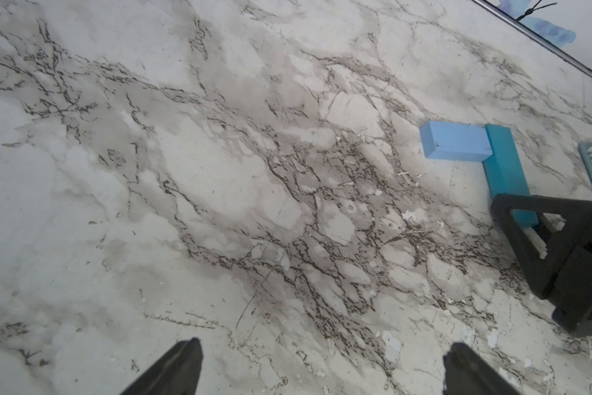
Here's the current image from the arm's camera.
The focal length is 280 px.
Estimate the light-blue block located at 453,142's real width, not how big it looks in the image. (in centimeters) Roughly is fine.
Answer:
around 3 cm
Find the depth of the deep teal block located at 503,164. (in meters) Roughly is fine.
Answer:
around 0.25 m
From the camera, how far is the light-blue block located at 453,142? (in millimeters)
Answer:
around 243 mm
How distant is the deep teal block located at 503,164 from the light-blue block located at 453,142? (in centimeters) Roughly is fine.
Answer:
around 5 cm
